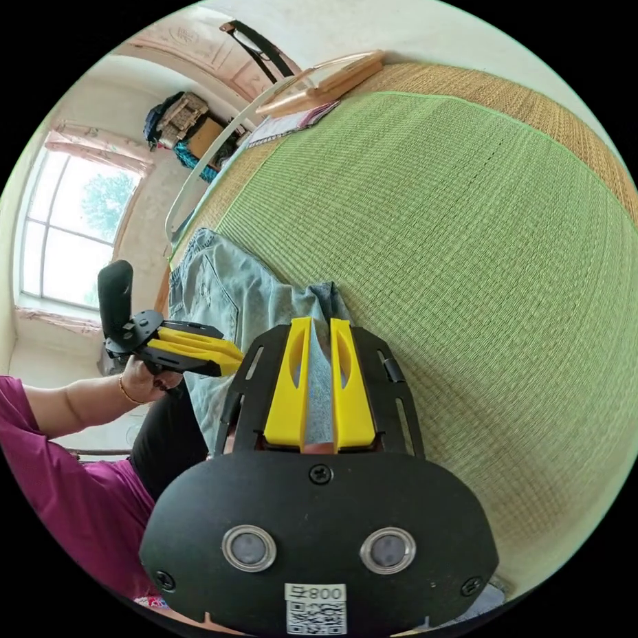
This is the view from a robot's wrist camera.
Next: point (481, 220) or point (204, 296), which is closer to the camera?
Point (481, 220).
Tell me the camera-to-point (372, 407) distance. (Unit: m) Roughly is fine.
Around 0.07 m.
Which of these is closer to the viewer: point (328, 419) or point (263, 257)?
Point (328, 419).
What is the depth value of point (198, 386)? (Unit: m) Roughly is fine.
Around 0.33 m.
